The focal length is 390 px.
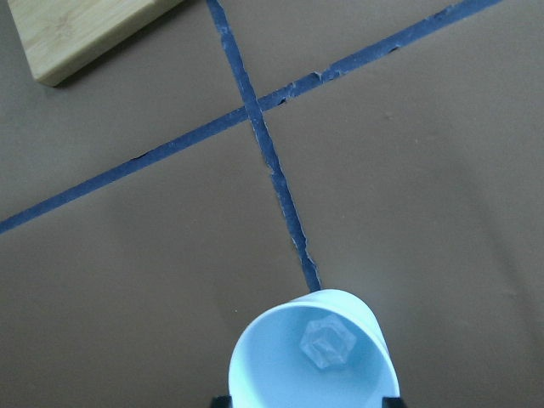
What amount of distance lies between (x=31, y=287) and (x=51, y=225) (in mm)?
56

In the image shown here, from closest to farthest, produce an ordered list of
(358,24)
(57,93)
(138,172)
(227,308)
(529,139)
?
1. (529,139)
2. (358,24)
3. (227,308)
4. (138,172)
5. (57,93)

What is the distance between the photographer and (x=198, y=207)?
283 millimetres

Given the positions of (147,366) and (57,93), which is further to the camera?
(57,93)

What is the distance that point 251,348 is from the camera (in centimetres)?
19.1

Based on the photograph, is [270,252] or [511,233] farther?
[270,252]

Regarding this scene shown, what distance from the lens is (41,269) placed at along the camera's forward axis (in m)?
0.324

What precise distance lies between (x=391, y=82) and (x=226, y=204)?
0.442 feet

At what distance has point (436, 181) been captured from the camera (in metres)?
0.236

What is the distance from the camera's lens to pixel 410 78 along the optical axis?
241 mm

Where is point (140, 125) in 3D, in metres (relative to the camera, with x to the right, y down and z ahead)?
(-0.100, -0.058, 0.297)

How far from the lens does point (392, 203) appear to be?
0.800ft

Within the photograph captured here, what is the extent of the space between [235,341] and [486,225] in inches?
7.01

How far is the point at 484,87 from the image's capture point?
22.9 cm

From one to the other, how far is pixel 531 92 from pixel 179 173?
22.8 cm

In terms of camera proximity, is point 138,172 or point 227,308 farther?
point 138,172

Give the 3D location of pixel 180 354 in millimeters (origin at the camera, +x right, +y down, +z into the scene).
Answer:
(-67, 110, 286)

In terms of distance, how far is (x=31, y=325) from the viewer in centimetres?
32.7

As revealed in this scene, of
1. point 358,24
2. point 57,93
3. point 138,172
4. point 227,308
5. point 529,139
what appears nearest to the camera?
point 529,139

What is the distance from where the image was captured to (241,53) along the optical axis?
273 mm

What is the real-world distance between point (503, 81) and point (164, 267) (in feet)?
0.827

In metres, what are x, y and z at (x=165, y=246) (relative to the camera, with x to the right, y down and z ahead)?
(-0.080, 0.032, 0.291)

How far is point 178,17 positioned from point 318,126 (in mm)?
134
